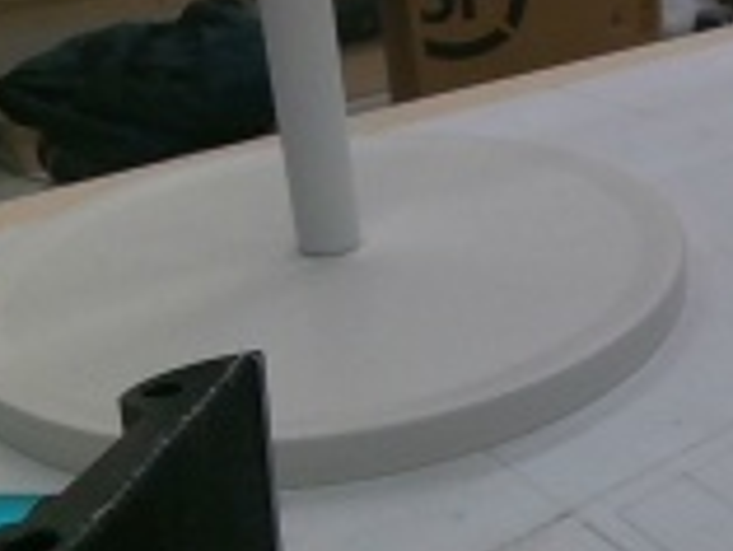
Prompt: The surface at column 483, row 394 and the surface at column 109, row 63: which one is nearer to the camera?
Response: Between the surface at column 109, row 63 and the surface at column 483, row 394, the nearer to the camera turns out to be the surface at column 483, row 394.

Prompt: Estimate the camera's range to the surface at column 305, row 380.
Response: From the viewpoint of this photo, the surface at column 305, row 380 is 24 centimeters away.

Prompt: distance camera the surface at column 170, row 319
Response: Along the camera's viewing axis, the surface at column 170, row 319 is 28 centimeters out.

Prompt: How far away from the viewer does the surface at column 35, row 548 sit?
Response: The surface at column 35, row 548 lies at roughly 7 centimeters from the camera.

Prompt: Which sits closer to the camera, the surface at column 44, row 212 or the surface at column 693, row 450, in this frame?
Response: For the surface at column 44, row 212 versus the surface at column 693, row 450, closer to the camera is the surface at column 693, row 450.

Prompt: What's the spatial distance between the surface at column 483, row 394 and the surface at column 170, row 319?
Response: The actual distance between the surface at column 483, row 394 and the surface at column 170, row 319 is close to 10 centimeters.

